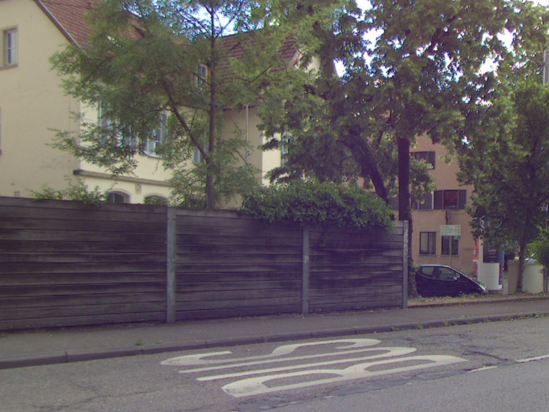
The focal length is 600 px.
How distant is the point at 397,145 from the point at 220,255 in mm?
8559

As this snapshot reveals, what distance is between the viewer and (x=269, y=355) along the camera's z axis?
27.8 ft

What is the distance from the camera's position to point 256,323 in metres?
10.7

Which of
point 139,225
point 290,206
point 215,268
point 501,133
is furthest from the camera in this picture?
point 501,133

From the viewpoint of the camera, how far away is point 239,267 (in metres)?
11.9

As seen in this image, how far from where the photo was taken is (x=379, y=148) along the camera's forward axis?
2092 cm

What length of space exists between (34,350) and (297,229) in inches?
238

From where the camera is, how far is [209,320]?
10.9m

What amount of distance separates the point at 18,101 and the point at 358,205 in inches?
648

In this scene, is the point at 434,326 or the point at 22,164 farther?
the point at 22,164

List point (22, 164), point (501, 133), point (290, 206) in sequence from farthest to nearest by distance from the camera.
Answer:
point (22, 164), point (501, 133), point (290, 206)

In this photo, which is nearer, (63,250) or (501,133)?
(63,250)

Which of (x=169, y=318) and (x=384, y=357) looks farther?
(x=169, y=318)

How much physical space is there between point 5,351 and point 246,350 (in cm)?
315

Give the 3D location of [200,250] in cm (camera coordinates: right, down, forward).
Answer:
(-137, 81, 1148)

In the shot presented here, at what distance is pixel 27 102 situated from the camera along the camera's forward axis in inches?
950

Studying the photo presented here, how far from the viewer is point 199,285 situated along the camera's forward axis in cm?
1145

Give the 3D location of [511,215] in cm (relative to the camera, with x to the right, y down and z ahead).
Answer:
(791, 26, 1919)

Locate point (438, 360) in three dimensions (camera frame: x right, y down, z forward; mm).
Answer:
(2352, 2122, 8237)

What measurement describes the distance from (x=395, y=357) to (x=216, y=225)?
15.6 ft

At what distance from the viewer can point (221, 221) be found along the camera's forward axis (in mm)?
11756

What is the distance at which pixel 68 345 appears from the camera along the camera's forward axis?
8369 millimetres

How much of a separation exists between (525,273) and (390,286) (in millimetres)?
10615
